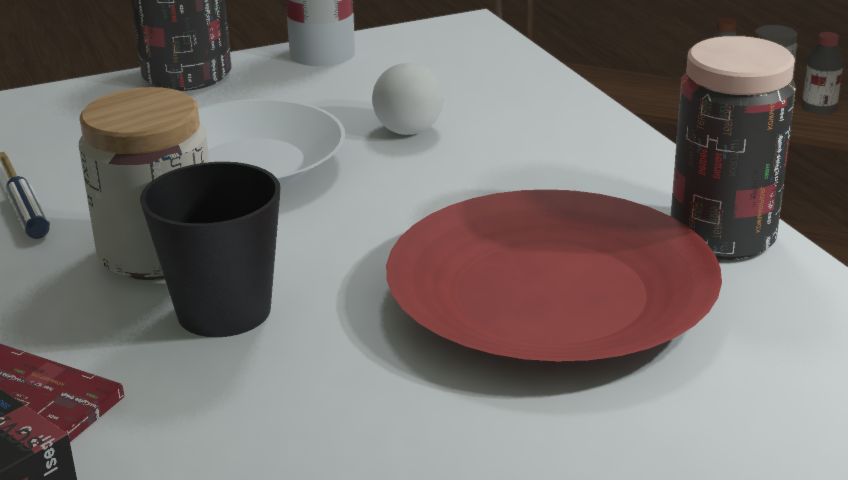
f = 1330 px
the ball at [407, 98] observed depth (millimeters): 1029
true distance the jar at [733, 143] to the plate at [553, 275] (millimeters): 141
the plate at [553, 275] depth value (millimeters): 864
nearest pick (the screwdriver at [25, 202], the point at [249, 311]): point at [249, 311]
line length the point at [706, 54] to the screwdriver at [25, 202] (millimeters): 480
straight-line distance the point at [435, 260] to the ball at [407, 98] (millimeters): 202
